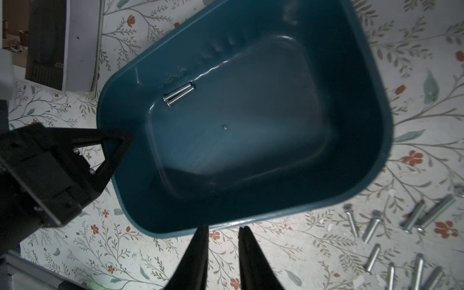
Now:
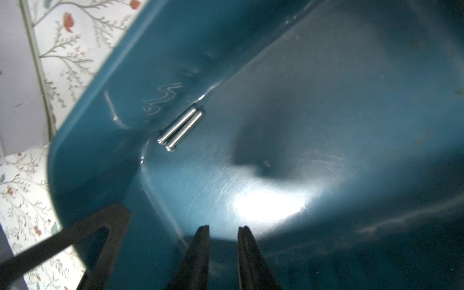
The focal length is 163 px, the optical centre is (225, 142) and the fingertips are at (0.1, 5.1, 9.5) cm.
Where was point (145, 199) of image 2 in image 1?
[146, 138]
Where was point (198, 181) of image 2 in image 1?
[182, 132]
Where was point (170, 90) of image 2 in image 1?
[181, 70]
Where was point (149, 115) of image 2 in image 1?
[165, 82]
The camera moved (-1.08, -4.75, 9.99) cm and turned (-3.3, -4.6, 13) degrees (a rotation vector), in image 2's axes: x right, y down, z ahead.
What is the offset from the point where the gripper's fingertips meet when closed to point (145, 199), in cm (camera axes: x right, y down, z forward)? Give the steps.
Match in image 1: (146, 138)
Lens distortion: small, but non-square pixels can throw off triangulation
Depth by eye ~ 15.2 cm
Right of the camera ~ -7.4 cm
Down from the camera ~ 5.0 cm
From the fingertips = (right, down, depth) - fingertips = (-7.4, 5.0, 15.2) - (0.1, 5.1, 9.5) = (-7.5, -0.1, 5.7) cm
Between the fingers? no
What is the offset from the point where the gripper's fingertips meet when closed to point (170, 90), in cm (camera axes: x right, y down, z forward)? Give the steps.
Match in image 1: (181, 70)
Lens distortion: small, but non-square pixels can throw off triangulation
Depth by eye ~ 10.3 cm
Right of the camera ~ -3.4 cm
Down from the camera ~ -3.0 cm
From the fingertips = (right, down, depth) - fingertips = (-3.4, -3.0, 10.3) - (0.1, 5.1, 9.5) = (-3.5, -8.1, 0.8) cm
Between the fingers? no
